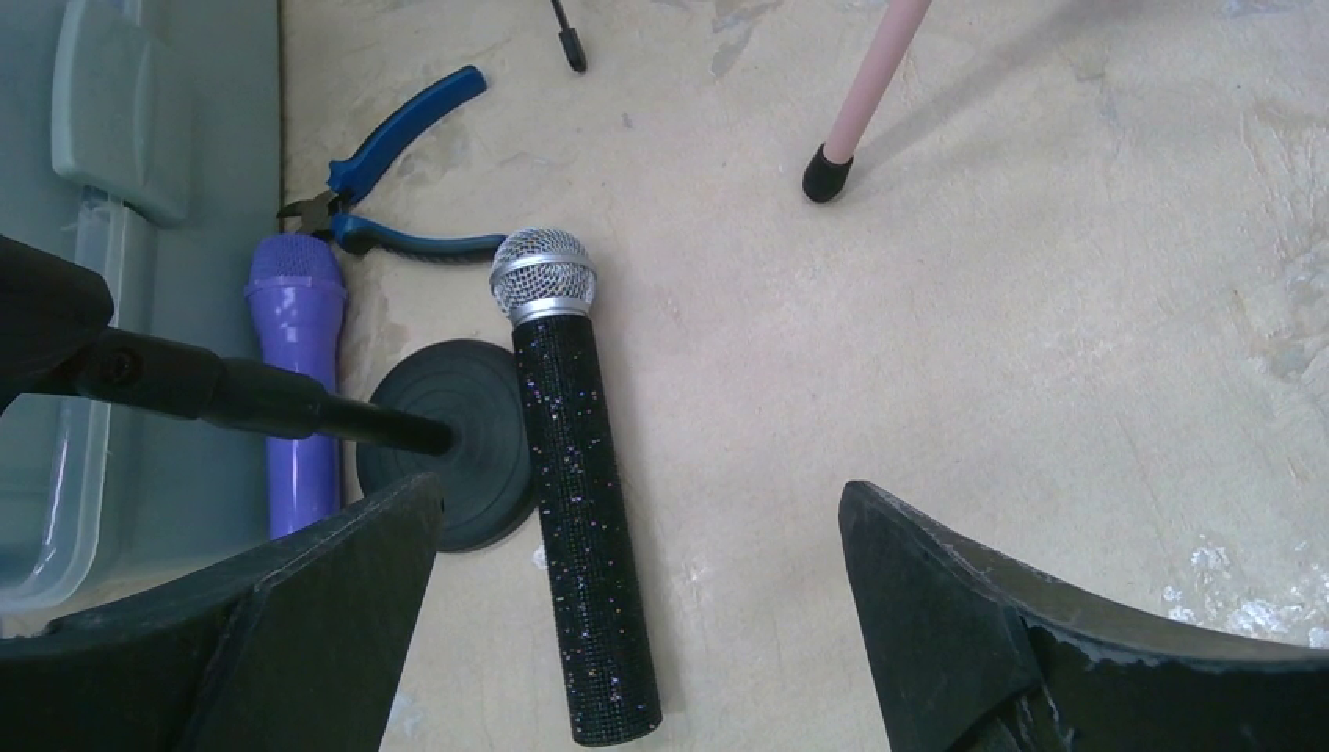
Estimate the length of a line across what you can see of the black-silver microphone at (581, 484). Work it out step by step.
Actual size: about 3.7 cm
Edges: (534, 493), (618, 478)
Size in pixels = sqrt((618 - 534)^2 + (493 - 478)^2) = 85 px
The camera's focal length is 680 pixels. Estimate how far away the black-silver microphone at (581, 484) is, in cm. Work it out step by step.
Distance from the camera = focal length * actual size / size in pixels = 680 * 3.7 / 85 = 29.6 cm
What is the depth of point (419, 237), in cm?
37.3
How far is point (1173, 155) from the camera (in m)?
0.299
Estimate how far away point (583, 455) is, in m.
0.300
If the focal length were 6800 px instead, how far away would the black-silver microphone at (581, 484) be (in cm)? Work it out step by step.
Distance from the camera = focal length * actual size / size in pixels = 6800 * 3.7 / 85 = 296.0 cm
